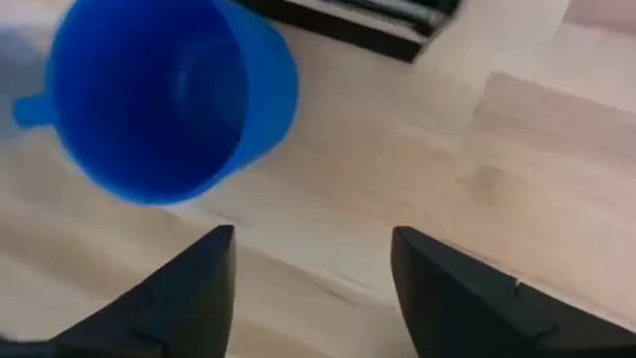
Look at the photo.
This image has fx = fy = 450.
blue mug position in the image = <167, 85>
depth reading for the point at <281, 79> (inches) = 8
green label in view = Nope.
